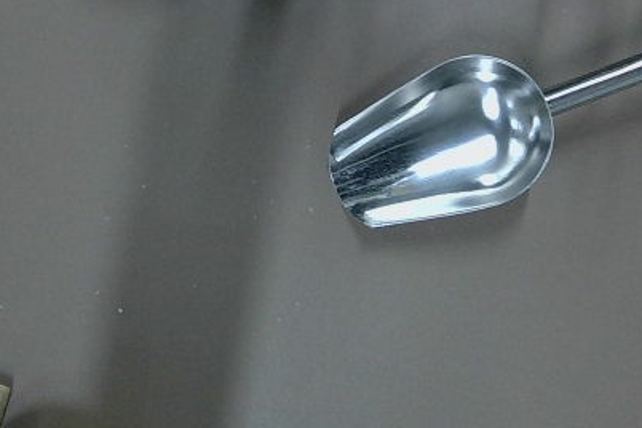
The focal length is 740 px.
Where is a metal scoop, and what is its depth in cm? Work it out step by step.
Position in the image: (460, 138)
Edges: (498, 59), (525, 188)
Span in pixels = √((525 - 498)² + (188 - 59)²) = 132 px
Actual span ≈ 8.5 cm
Distance from the camera = focal length · actual span / span in pixels = 740 · 8.5 / 132 = 47.7 cm
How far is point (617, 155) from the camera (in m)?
0.508
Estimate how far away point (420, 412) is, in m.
0.485
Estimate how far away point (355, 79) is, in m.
0.512
